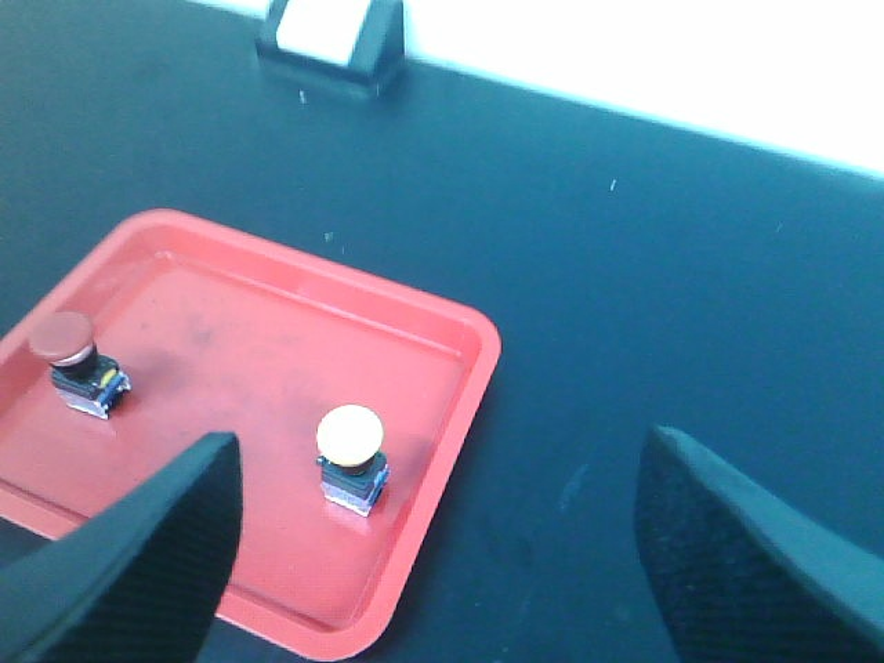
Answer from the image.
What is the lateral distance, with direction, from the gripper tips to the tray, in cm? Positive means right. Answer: -14.7
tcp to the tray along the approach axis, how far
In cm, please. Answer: 39.3
